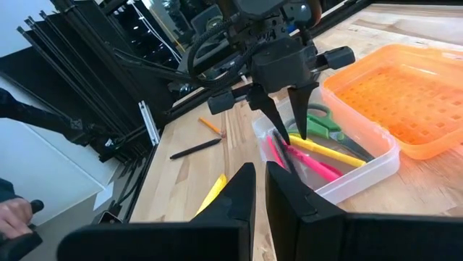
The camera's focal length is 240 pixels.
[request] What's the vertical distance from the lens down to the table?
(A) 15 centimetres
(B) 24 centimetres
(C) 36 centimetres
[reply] B
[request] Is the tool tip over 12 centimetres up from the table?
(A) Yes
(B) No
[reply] A
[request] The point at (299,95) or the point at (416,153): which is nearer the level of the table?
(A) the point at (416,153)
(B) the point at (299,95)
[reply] A
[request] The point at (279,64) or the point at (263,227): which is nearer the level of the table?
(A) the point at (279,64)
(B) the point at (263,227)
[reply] B
